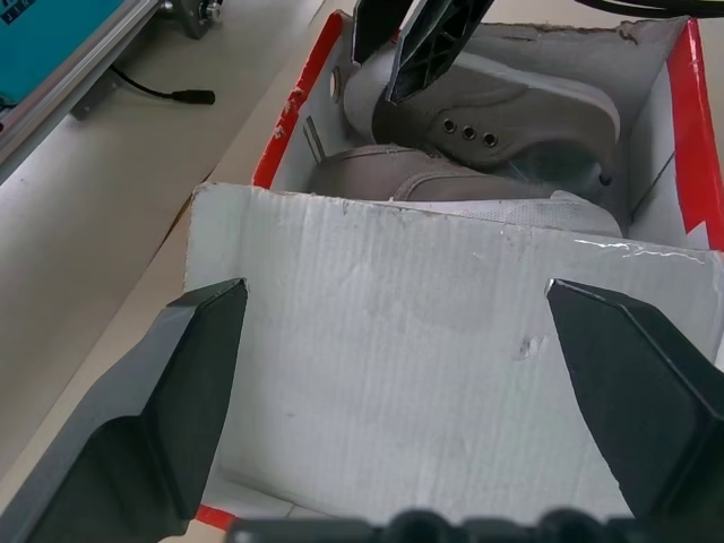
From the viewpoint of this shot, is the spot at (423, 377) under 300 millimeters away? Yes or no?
yes
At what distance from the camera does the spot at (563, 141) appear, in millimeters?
about 218 millimeters
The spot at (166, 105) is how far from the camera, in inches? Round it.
about 15 inches
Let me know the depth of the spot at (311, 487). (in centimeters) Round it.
about 18 centimeters
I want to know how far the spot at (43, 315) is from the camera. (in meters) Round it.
about 0.29 meters
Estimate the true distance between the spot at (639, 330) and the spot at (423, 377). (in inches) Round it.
about 4 inches
